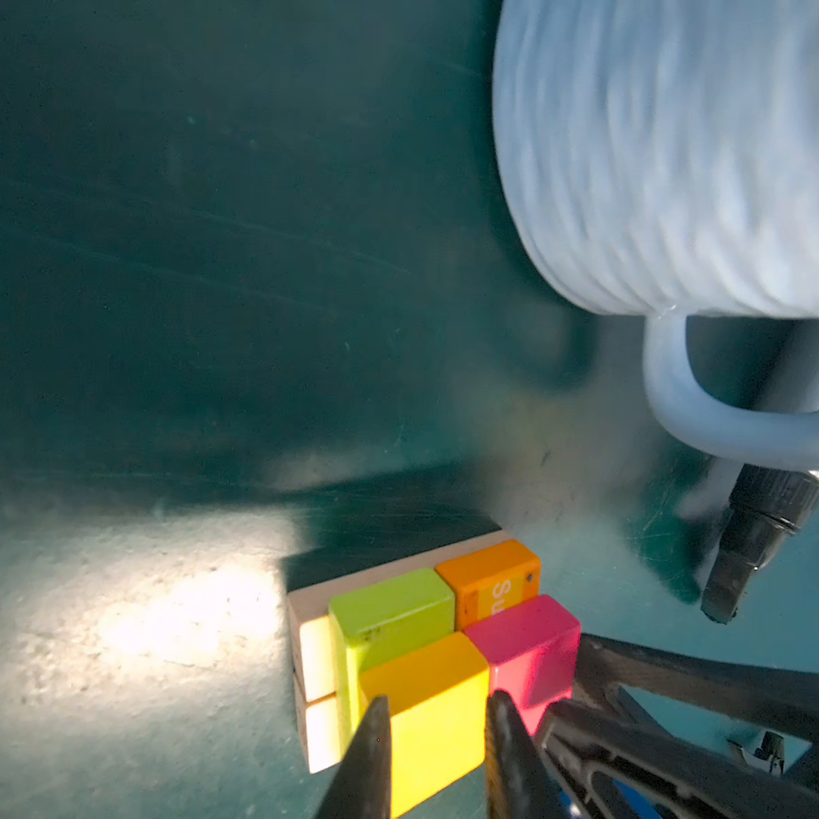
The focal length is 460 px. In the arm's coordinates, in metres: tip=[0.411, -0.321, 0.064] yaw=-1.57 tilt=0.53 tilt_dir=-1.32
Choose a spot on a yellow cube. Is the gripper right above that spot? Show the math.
Yellow cube: pixel (435, 680)
Where the gripper would land: (384, 643)
Error right in the image ≈ 0.009 m
Error up in the image ≈ -0.007 m
Image right, in the arm's axes = (cos(yaw), sin(yaw)) = (cos(-1.57), sin(-1.57)) = (0.001, -1.000)
Image up, in the arm's axes = (-sin(yaw), cos(yaw)) = (1.000, 0.001)
Move = error right × image right + error up × image up = 0.009 × (0.001, -1.000) + (-0.007) × (1.000, 0.001) = (-0.007, -0.009) m
Target = tip + move = (0.411, -0.321) + (-0.007, -0.009) = (0.404, -0.330) m
Distance to move = √((-0.007)² + (-0.009)²) = 0.011 m
Lined up (within 0.02 m)? 0.011 < 0.02, so yes
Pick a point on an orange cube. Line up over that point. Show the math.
Orange cube: pixel (494, 578)
Where the gripper would land: (384, 643)
Error right in the image ≈ 0.034 m
Error up in the image ≈ 0.005 m
Image right, in the arm's axes = (cos(yaw), sin(yaw)) = (cos(-1.57), sin(-1.57)) = (0.001, -1.000)
Image up, in the arm's axes = (-sin(yaw), cos(yaw)) = (1.000, 0.001)
Move = error right × image right + error up × image up = 0.034 × (0.001, -1.000) + 0.005 × (1.000, 0.001) = (0.005, -0.034) m
Target = tip + move = (0.411, -0.321) + (0.005, -0.034) = (0.416, -0.355) m
Distance to move = √(0.005² + (-0.034)²) = 0.034 m
Lined up before moving (within 0.02 m)? 0.034 ≥ 0.02, so no
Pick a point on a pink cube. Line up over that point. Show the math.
Pink cube: pixel (525, 641)
Where the gripper would land: (384, 643)
Error right in the image ≈ 0.036 m
Error up in the image ≈ -0.007 m
Image right, in the arm's axes = (cos(yaw), sin(yaw)) = (cos(-1.57), sin(-1.57)) = (0.001, -1.000)
Image up, in the arm's axes = (-sin(yaw), cos(yaw)) = (1.000, 0.001)
Move = error right × image right + error up × image up = 0.036 × (0.001, -1.000) + (-0.007) × (1.000, 0.001) = (-0.007, -0.036) m
Target = tip + move = (0.411, -0.321) + (-0.007, -0.036) = (0.404, -0.357) m
Distance to move = √((-0.007)² + (-0.036)²) = 0.037 m
Lined up before moving (within 0.02 m)? 0.037 ≥ 0.02, so no
